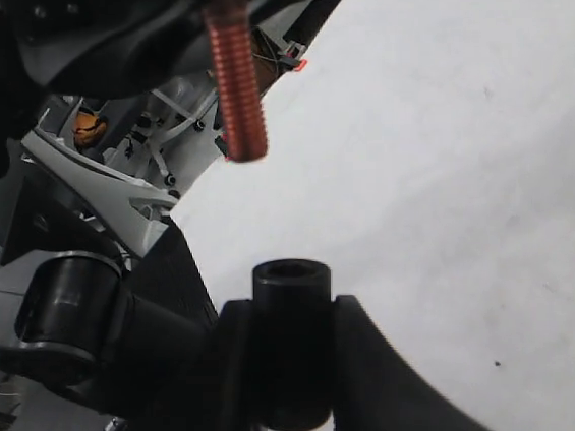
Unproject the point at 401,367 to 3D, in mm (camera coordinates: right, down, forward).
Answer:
(19, 25, 86)

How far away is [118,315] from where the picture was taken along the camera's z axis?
410mm

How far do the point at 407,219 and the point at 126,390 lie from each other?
26.4 cm

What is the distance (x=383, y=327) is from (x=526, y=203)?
0.12m

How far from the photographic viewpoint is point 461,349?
30.1 cm

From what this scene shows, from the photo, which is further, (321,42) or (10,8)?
(321,42)

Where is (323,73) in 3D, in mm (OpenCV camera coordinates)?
(42, -166, 575)

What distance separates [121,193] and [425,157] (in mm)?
747

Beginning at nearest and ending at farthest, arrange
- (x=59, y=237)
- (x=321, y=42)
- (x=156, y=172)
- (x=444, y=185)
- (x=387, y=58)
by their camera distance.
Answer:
(x=444, y=185)
(x=387, y=58)
(x=321, y=42)
(x=59, y=237)
(x=156, y=172)

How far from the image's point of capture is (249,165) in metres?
0.59

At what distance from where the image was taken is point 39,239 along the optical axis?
1.01 metres

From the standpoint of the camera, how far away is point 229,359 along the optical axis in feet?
0.30

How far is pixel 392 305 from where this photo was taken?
351 millimetres

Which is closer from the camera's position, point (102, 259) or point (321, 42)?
point (102, 259)

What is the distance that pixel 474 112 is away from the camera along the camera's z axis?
37.6cm

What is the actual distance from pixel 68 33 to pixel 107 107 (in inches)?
98.38

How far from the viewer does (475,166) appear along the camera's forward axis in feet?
1.16

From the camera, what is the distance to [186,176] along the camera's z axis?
2.27 meters

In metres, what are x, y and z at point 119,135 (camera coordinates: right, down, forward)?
(-0.770, -0.367, 2.278)

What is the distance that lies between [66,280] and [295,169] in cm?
23.9

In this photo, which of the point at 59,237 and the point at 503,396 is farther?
the point at 59,237

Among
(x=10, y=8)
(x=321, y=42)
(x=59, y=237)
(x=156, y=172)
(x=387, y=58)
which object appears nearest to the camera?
(x=10, y=8)

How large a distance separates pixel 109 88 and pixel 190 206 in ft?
1.67
